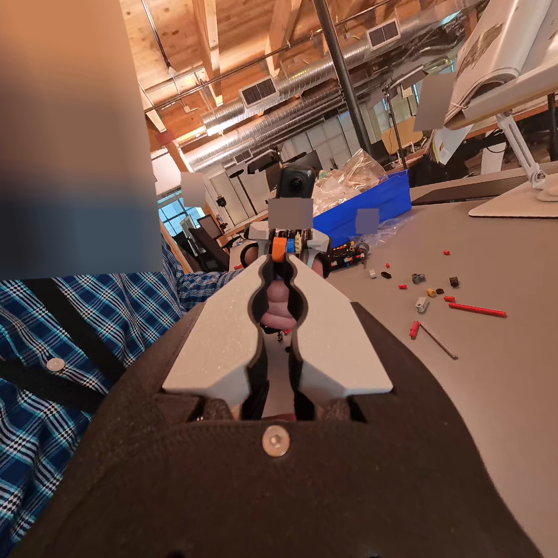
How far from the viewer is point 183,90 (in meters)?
4.26

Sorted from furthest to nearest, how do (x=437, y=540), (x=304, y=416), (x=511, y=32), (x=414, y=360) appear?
(x=511, y=32) > (x=304, y=416) > (x=414, y=360) > (x=437, y=540)

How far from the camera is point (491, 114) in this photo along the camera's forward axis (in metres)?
0.36

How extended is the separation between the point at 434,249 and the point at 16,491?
19.98 inches

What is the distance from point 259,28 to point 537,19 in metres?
5.21

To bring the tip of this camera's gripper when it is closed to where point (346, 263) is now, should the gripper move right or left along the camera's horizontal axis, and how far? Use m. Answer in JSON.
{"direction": "right", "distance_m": 0.139}

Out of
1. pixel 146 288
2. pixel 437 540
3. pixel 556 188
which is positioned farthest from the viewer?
pixel 556 188

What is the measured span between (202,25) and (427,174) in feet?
11.01

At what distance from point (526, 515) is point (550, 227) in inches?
13.63

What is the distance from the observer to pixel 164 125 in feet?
15.20

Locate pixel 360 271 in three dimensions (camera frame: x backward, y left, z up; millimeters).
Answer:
(-443, -154, 15)

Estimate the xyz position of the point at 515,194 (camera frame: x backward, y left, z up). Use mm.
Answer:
(-421, -425, 151)

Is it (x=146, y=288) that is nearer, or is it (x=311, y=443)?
(x=311, y=443)

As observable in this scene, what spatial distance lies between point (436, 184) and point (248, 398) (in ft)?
2.77

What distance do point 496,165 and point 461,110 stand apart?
2.72 m

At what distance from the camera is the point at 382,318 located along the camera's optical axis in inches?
11.53

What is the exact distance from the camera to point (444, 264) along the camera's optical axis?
335 mm

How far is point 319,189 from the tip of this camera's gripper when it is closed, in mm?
623

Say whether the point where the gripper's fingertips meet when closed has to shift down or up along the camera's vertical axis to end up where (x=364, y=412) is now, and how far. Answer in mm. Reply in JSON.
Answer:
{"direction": "down", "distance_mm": 48}

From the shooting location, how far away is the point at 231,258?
1.40 meters

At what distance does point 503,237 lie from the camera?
0.33 m

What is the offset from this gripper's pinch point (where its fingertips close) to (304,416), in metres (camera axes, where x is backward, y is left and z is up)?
(-0.066, -0.024, -0.143)

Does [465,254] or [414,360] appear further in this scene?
[465,254]

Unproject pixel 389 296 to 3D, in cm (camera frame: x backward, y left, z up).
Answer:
(-32.7, -15.5, -2.5)

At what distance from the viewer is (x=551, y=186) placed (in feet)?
1.25

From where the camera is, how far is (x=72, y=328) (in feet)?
0.59

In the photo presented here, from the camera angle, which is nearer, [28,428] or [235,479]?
[235,479]
